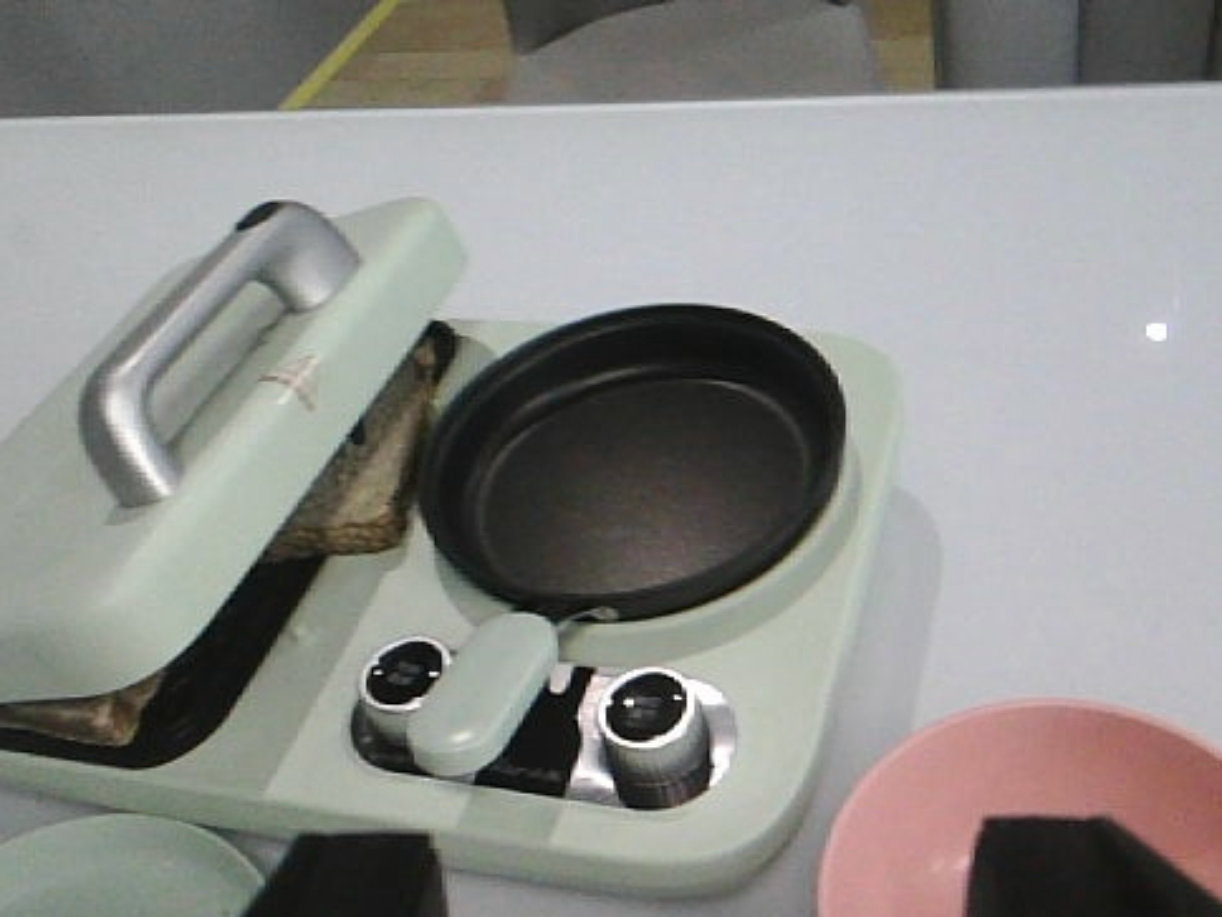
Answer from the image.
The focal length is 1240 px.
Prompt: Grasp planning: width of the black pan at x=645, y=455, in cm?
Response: approx. 16.2 cm

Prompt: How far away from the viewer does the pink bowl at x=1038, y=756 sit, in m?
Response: approx. 0.385 m

